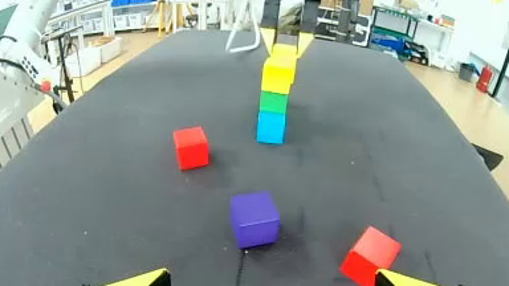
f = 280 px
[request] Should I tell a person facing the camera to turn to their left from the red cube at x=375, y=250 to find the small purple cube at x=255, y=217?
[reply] no
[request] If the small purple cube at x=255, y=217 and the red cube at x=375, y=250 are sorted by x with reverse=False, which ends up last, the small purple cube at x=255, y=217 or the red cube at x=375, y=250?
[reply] the red cube
